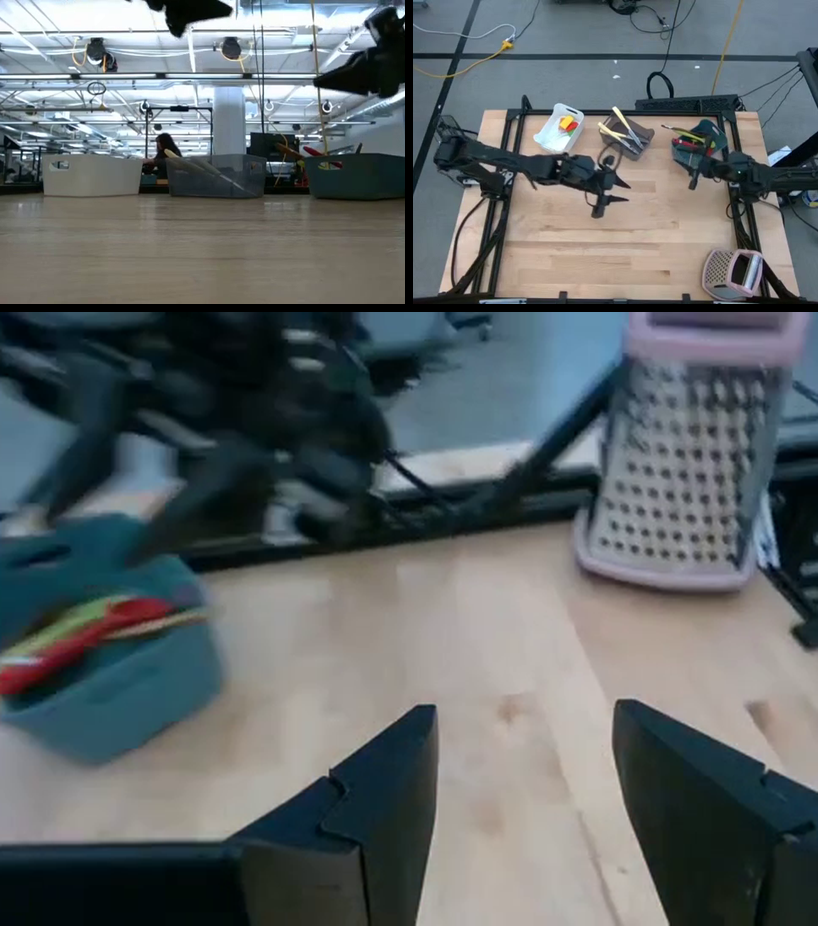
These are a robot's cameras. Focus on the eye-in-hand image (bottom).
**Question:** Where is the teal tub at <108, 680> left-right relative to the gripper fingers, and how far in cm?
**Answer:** 23.6 cm to the left, roughly.

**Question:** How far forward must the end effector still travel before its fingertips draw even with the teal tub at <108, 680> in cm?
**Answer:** It's 21.1 cm.

